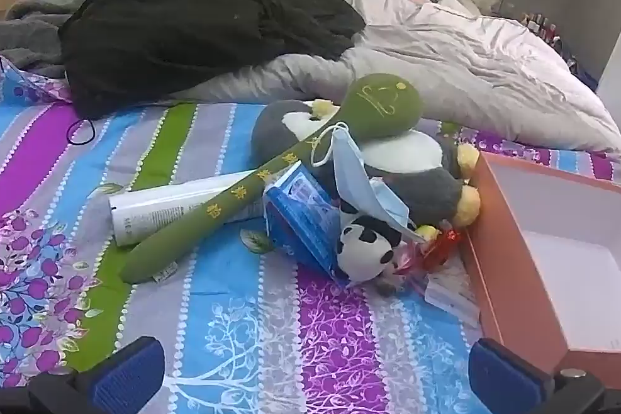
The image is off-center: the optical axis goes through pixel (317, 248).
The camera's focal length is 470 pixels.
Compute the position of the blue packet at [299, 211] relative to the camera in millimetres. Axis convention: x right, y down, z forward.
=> (-19, -26, 504)
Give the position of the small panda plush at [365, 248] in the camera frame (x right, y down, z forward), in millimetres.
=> (50, 13, 487)
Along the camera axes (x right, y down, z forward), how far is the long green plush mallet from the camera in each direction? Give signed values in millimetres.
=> (86, -171, 604)
